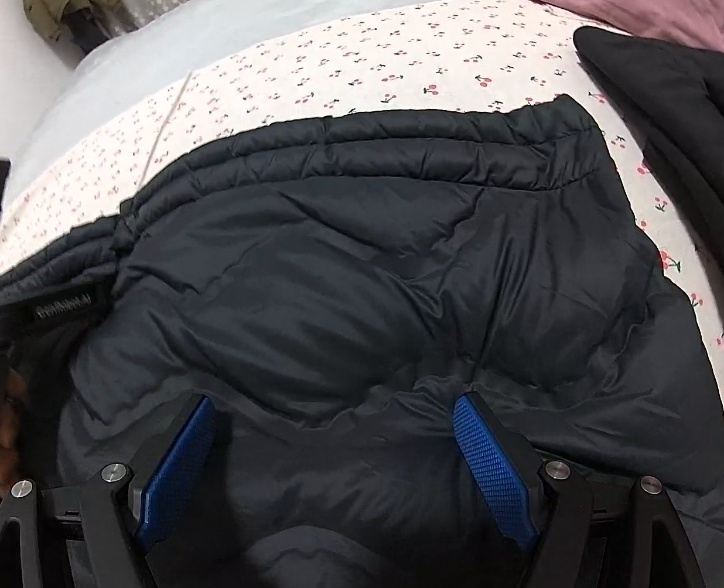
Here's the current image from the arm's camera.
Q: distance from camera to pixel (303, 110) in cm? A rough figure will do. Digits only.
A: 29
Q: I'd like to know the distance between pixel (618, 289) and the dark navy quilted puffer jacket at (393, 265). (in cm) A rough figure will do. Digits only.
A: 10
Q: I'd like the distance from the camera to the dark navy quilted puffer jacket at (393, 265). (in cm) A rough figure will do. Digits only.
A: 16
